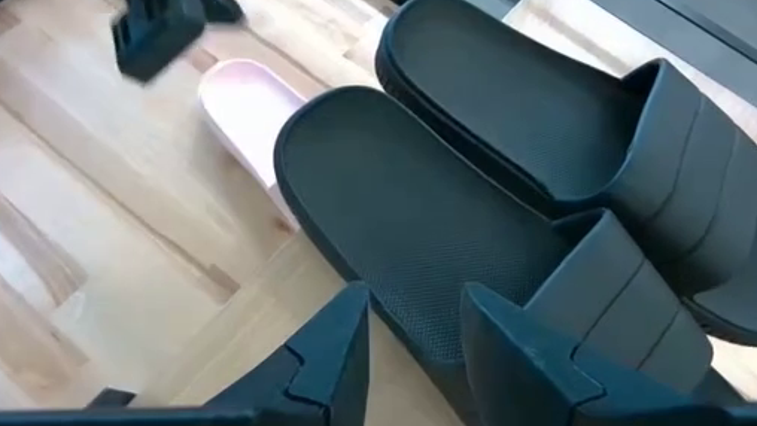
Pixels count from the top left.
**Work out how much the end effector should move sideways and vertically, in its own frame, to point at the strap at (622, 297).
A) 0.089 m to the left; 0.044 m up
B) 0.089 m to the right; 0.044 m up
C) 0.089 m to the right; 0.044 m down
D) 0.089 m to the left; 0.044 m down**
C

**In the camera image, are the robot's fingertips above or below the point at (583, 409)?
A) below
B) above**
B

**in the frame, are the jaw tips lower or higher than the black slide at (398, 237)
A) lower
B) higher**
A

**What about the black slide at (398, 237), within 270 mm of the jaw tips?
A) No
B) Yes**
B

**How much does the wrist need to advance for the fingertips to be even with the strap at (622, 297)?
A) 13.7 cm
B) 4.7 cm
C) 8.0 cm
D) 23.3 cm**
C

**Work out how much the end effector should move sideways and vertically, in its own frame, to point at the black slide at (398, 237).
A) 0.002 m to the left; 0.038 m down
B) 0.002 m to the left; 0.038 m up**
A

